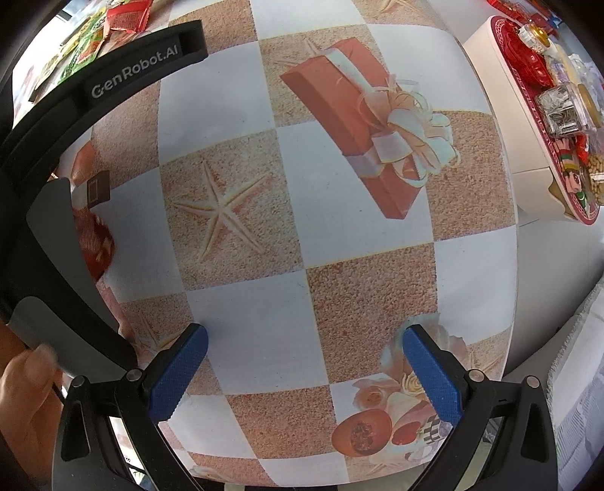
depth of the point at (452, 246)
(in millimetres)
Roughly 102 millimetres.
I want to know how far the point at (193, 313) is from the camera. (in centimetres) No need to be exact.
11 centimetres.
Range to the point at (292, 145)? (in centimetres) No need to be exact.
Depth: 10 centimetres.
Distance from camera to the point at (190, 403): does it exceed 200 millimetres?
No
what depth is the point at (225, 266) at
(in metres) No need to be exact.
Close to 0.11 metres.
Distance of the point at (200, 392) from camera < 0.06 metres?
No
